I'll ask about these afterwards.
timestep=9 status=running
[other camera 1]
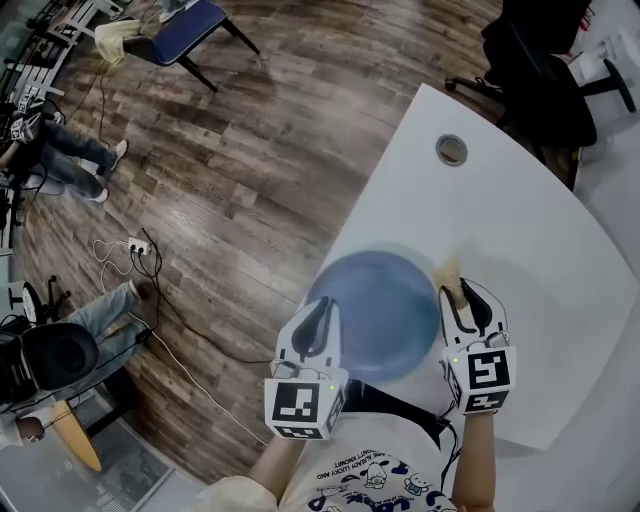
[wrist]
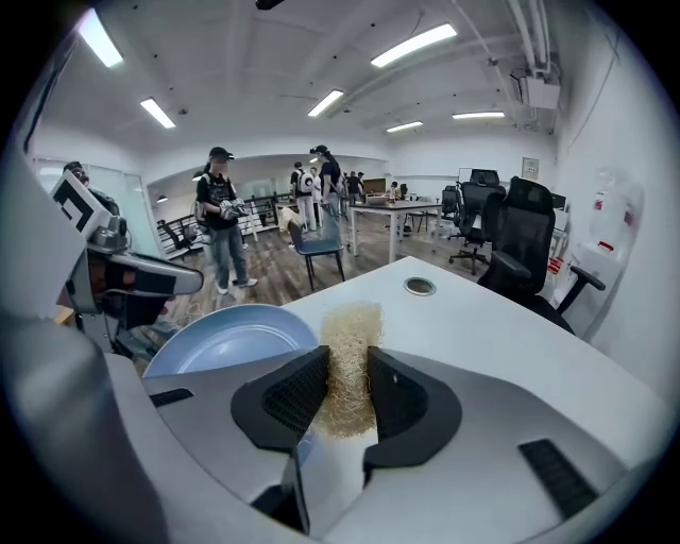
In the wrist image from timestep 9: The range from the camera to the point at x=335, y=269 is 7 ft.
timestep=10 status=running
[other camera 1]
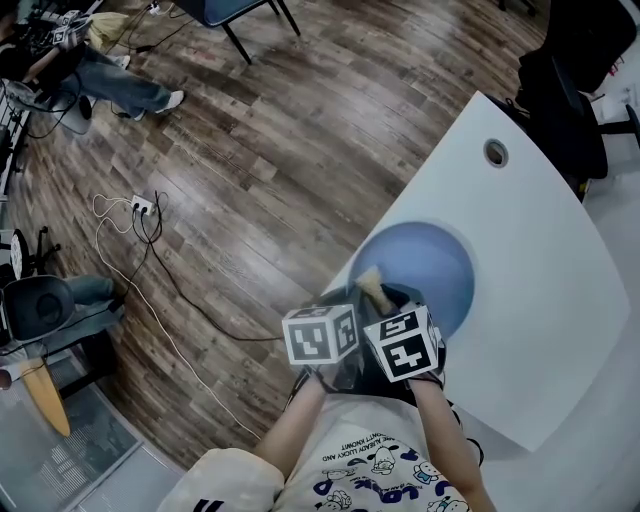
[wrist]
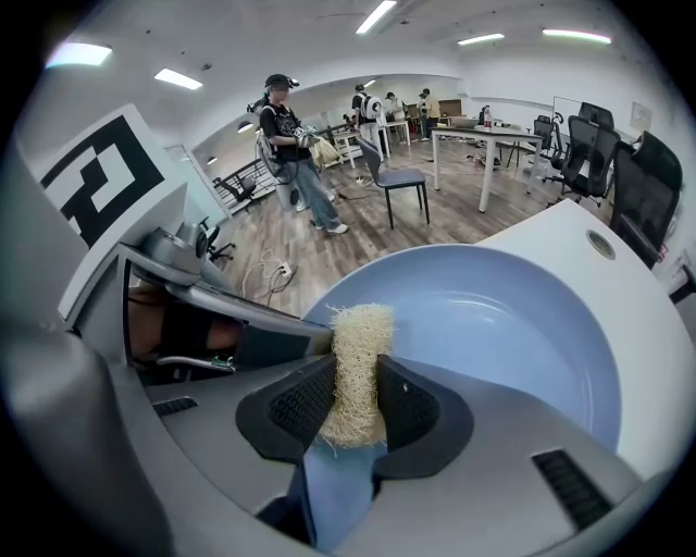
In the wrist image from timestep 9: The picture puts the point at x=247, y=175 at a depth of 12 ft.
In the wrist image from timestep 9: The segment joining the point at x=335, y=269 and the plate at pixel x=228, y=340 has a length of 6 ft.
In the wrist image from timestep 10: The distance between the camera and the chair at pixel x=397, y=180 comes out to 4 ft.
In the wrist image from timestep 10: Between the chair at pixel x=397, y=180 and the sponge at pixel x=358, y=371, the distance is 5 ft.
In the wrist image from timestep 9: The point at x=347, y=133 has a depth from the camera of 14 ft.
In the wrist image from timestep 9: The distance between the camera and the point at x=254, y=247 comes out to 10 ft.
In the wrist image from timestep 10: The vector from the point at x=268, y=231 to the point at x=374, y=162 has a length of 6 ft.
